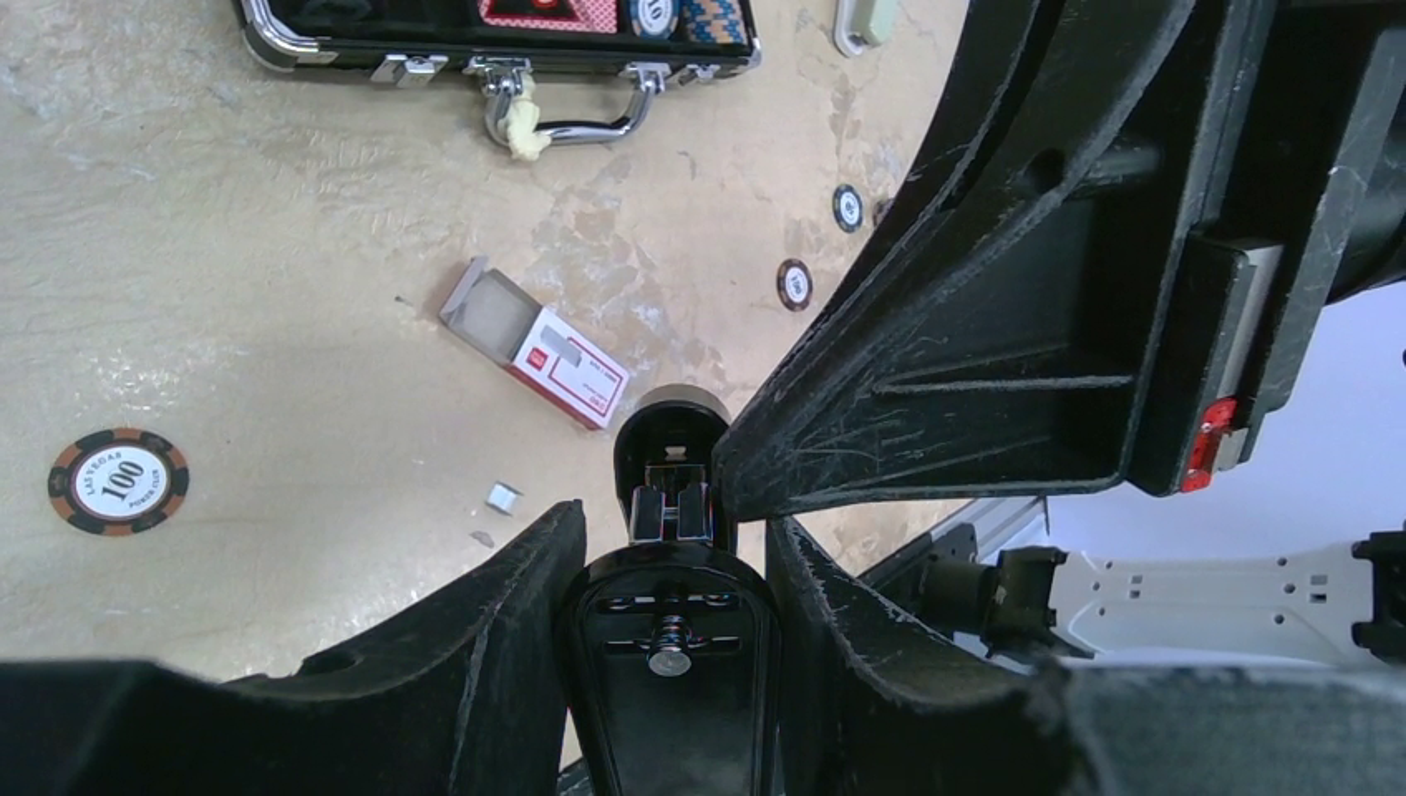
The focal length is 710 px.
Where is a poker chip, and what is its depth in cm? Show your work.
Location: (120, 476)
Endpoints: (118, 428), (118, 534)
Size in pixels = 534 − 428 = 106 px
Real size ≈ 3.9 cm
Depth = focal length × real size ÷ size in pixels = 710 × 3.9 ÷ 106 = 26.1 cm
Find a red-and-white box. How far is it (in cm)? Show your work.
Location: (494, 315)
Endpoints: (457, 285), (613, 407)
Size in pixels = √((613 − 457)² + (407 − 285)²) = 198 px
Real size ≈ 10.7 cm
Depth = focal length × real size ÷ size in pixels = 710 × 10.7 ÷ 198 = 38.4 cm
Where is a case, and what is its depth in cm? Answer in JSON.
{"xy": [665, 42], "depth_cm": 40.6}
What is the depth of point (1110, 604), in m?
0.500
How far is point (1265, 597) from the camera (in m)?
0.414
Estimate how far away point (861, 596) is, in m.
0.096
